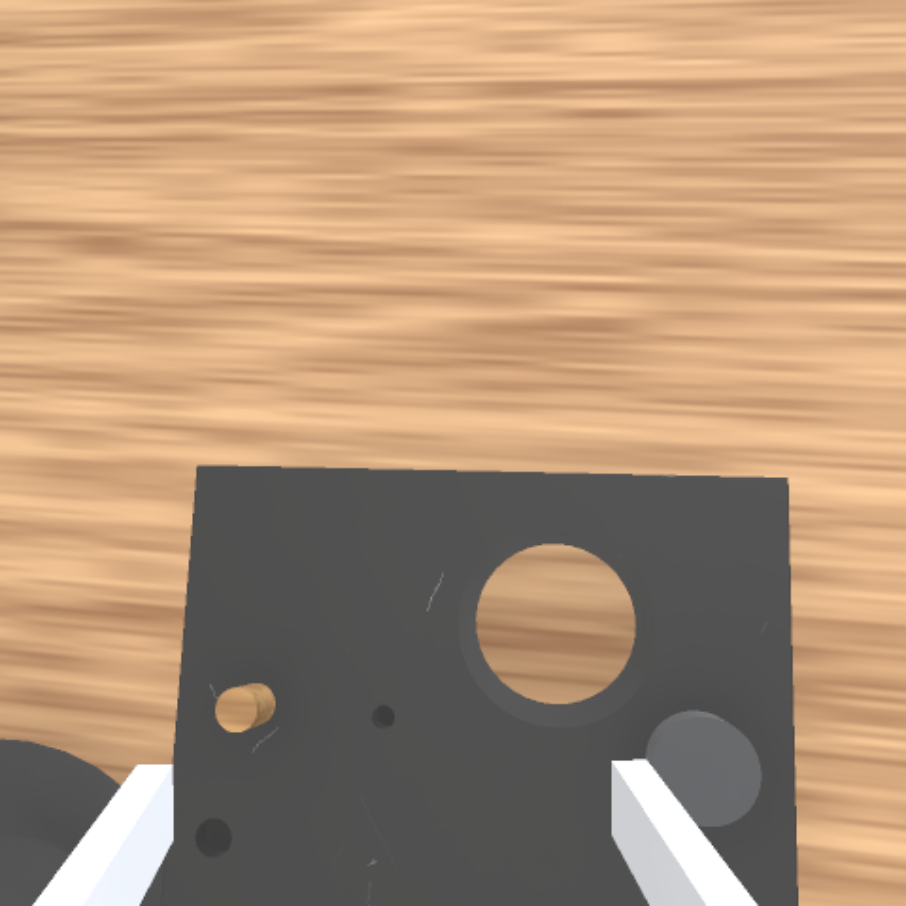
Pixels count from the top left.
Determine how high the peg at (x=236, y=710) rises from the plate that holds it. 16 mm
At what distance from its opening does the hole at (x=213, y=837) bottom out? 8 mm
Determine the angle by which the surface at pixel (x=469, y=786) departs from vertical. 90°
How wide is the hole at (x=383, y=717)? 6 mm
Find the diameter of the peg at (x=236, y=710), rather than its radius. 11 mm
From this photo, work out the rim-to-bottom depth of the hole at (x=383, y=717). 7 mm
